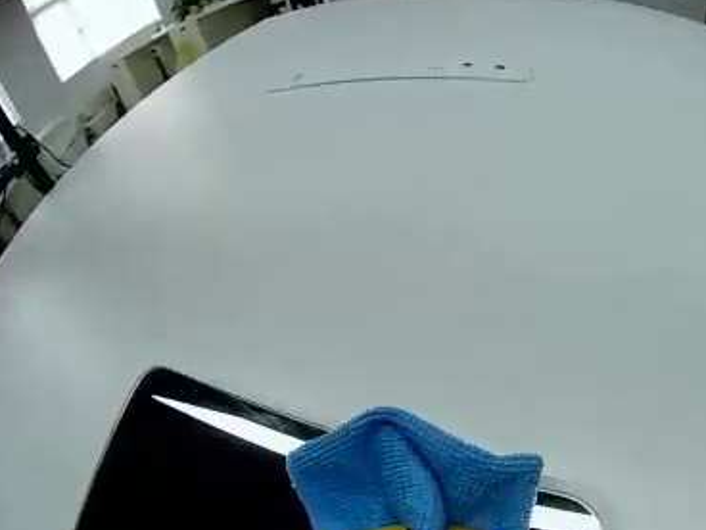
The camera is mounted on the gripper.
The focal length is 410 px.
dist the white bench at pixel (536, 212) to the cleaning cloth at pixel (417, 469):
0.162 metres
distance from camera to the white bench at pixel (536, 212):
0.204 metres
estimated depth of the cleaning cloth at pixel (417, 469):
0.092 metres
